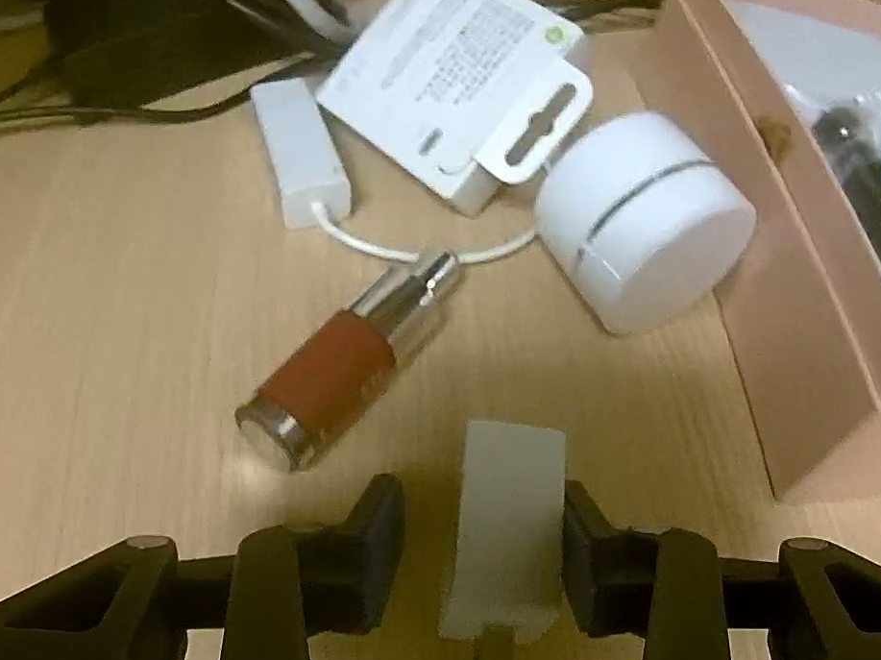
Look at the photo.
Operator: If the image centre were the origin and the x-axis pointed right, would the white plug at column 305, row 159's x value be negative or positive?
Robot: negative
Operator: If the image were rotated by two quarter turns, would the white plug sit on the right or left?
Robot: right
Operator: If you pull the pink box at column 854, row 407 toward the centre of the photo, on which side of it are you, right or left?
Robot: left
